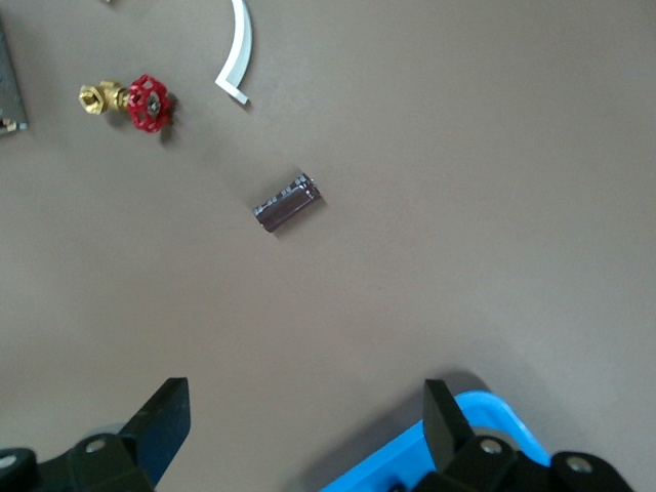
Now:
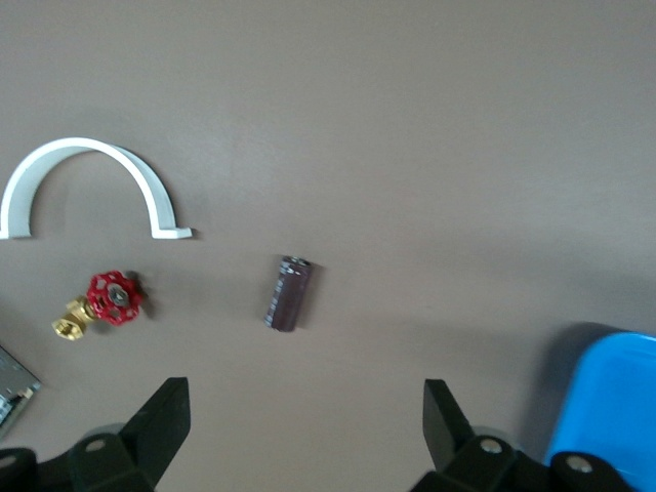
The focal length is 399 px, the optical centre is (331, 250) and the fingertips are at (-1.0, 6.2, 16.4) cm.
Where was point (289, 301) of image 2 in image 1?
[285, 208]
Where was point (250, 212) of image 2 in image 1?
[302, 122]
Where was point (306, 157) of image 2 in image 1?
[375, 114]
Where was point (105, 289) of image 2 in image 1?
[148, 91]
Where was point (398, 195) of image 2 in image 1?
[418, 192]
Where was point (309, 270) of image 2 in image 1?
[316, 196]
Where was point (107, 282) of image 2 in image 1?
[152, 87]
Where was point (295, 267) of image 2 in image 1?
[309, 186]
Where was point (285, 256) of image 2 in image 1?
[304, 174]
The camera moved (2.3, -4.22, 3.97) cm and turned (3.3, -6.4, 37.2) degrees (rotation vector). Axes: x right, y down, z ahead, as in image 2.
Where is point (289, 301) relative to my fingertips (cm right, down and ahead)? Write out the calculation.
Same point in image 1: (285, 208)
Lens distortion: small
Corrected for the turn = (285, 208) rotated by (-3.3, 6.4, -37.2) degrees = (318, 252)
Shift in y = 252 − 301 = -49 px
Pixels from centre = 252 − 250 = 2 px
Depth = (focal length × move down − pixels from centre × move ahead) ÷ shift = (399 × (-4.22) − 2 × 3.97) ÷ (-49) = (-1683.78 − 7.94) ÷ (-49) = -1691.72 ÷ (-49) = 34.5 cm
Right of the camera = (x − centre x) × depth ÷ focal length = (289 − 331) × 34.5 ÷ 399 = -3.6 cm
Down from the camera = (y − centre y) × depth ÷ focal length = (301 − 250) × 34.5 ÷ 399 = 4.4 cm
From the fingertips = (right, down, depth) − fingertips = (-3.6, 4.4, 34.5) − (-1.0, 6.2, 16.4) = (-2.6, -1.8, 18.1) cm
Between the fingers? no
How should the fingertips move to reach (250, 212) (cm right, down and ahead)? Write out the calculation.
Same point in image 1: (302, 122)
Lens distortion: small
Corrected for the turn = (302, 122) rotated by (-3.3, 6.4, -37.2) degrees = (281, 175)
Shift in y = 175 − 212 = -37 px
Pixels from centre = 175 − 250 = -75 px
Depth = (focal length × move down − pixels from centre × move ahead) ÷ shift = (399 × (-4.22) − (-75) × 3.97) ÷ (-37) = (-1683.78 − (-297.75)) ÷ (-37) = -1386.03 ÷ (-37) = 37.5 cm
Right of the camera = (x − centre x) × depth ÷ focal length = (250 − 331) × 37.5 ÷ 399 = -7.6 cm
Down from the camera = (y − centre y) × depth ÷ focal length = (212 − 250) × 37.5 ÷ 399 = -3.6 cm
From the fingertips = (right, down, depth) − fingertips = (-7.6, -3.6, 37.5) − (-1.0, 6.2, 16.4) = (-6.6, -9.8, 21.1) cm
Between the fingers? no
